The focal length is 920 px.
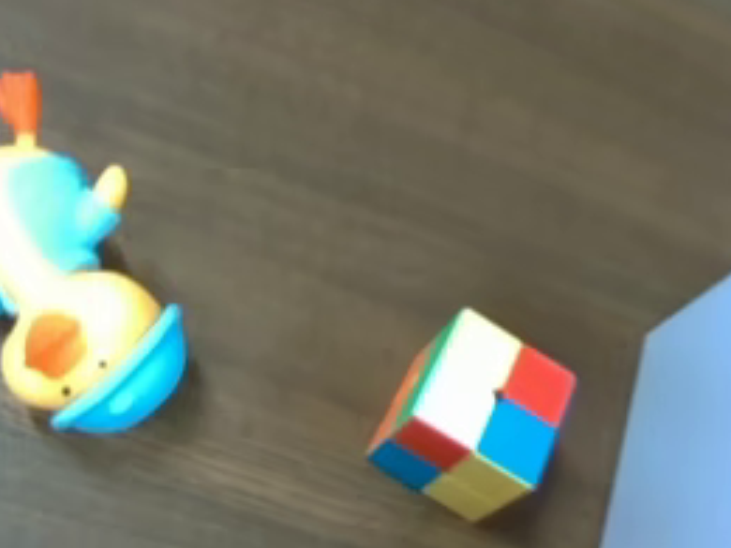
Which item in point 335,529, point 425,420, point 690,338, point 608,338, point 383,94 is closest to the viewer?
point 425,420

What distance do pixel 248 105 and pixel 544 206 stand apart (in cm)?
14.7

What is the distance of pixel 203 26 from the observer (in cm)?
42.4

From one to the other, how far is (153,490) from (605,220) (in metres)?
0.26

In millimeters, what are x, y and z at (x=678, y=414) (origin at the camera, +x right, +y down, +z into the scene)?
(122, 55, 349)

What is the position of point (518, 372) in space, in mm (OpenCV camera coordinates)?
(55, 36, 326)

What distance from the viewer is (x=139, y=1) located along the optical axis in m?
0.42

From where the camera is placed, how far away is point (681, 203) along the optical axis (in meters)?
0.47

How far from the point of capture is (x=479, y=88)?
1.525 ft

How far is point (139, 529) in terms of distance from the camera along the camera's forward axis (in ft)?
1.00

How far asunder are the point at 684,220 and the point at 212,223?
0.808 feet

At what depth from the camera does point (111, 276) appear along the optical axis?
0.964 ft

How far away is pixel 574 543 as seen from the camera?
0.36 meters

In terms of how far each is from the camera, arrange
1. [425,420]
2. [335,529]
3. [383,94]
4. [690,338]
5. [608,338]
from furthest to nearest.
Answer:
[383,94], [608,338], [690,338], [335,529], [425,420]

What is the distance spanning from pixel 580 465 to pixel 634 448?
2.3 centimetres

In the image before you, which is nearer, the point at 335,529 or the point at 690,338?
the point at 335,529

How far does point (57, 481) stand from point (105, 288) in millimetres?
70

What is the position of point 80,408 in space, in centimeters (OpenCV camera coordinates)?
(-8.8, 4.2, 28.4)

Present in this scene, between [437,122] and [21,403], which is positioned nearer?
[21,403]

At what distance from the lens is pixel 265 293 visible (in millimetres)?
366

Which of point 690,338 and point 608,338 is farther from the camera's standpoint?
point 608,338

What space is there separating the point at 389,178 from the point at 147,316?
157mm

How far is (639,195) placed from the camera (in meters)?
0.47
